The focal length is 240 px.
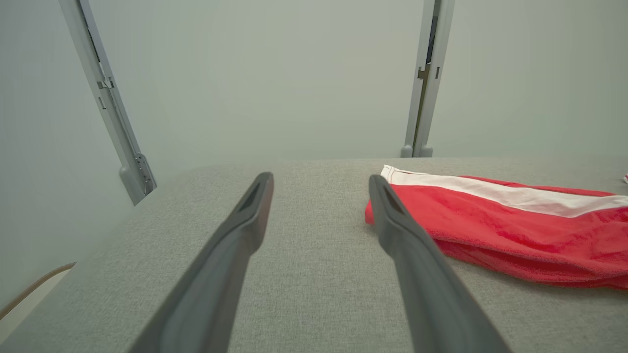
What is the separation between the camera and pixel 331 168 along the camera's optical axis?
44.4 cm

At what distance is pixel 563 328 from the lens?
0.609 ft

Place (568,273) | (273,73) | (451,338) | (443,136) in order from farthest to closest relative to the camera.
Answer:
(443,136) → (273,73) → (568,273) → (451,338)

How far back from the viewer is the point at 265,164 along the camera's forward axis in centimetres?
47.0

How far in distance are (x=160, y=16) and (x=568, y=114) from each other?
1.330 meters

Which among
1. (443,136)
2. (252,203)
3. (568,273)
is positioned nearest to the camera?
(252,203)

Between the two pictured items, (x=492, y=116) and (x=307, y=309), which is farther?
(x=492, y=116)

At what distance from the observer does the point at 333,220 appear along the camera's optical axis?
1.013 ft

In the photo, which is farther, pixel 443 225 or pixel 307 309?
pixel 443 225

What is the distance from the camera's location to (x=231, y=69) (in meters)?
0.735

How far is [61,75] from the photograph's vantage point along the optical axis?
1.777 feet

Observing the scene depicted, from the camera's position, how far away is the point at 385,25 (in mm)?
679

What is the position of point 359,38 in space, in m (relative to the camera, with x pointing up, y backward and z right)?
(0.380, -0.695, 0.135)

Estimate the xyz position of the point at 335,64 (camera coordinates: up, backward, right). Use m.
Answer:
(0.318, -0.728, 0.068)

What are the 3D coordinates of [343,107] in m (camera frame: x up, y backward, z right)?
(0.201, -0.789, 0.099)

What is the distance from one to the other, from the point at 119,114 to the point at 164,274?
0.778 metres

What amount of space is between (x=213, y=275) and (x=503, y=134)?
3.343ft

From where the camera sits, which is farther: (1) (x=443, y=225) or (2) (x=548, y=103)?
(2) (x=548, y=103)

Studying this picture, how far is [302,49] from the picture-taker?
0.710 metres

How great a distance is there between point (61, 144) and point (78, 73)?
0.631ft

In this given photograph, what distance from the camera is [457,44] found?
2.258ft

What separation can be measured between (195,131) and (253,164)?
476 millimetres

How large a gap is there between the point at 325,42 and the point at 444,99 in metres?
0.420
